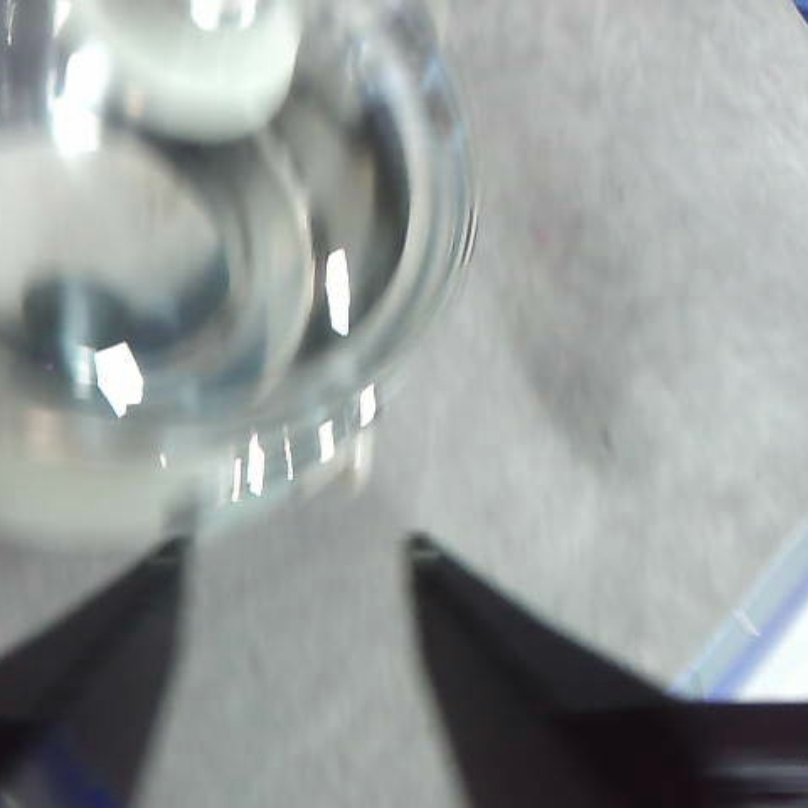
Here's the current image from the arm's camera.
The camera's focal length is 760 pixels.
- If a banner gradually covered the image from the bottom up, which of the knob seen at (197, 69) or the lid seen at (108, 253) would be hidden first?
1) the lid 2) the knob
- 1
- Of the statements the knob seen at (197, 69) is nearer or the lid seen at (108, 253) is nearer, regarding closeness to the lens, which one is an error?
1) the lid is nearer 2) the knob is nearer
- 1
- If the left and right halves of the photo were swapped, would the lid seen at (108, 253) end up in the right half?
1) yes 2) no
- 1
